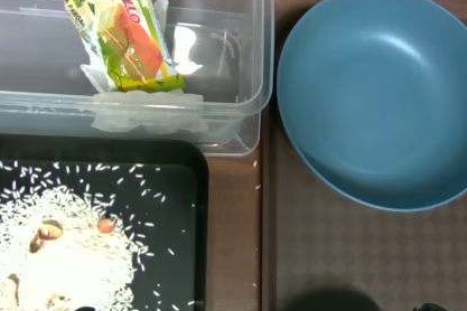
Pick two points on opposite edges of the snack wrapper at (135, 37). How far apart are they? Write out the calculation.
Actual size ≈ 5.6 cm
Opposite edges: (87, 51), (162, 30)
Size in pixels = √((162 - 87)² + (51 - 30)²) = 78 px
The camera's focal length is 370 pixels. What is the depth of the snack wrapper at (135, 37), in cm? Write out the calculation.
Distance = focal length · actual size / size in pixels = 370 · 5.6 / 78 = 26.6 cm
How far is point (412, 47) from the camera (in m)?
0.350
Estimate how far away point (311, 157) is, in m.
0.328
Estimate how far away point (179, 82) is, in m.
0.286
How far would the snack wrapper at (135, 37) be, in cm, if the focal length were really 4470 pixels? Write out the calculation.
Distance = focal length · actual size / size in pixels = 4470 · 5.6 / 78 = 320.9 cm
